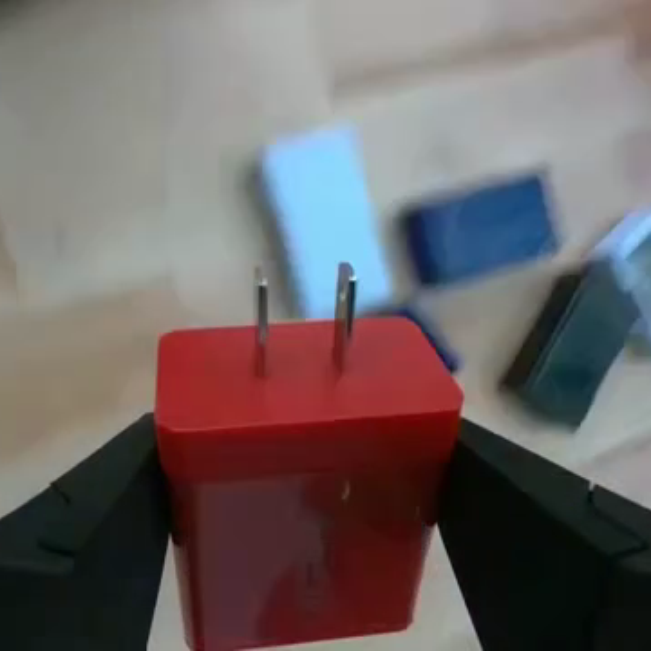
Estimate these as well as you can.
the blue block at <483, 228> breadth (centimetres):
3
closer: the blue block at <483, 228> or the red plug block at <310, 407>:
red plug block
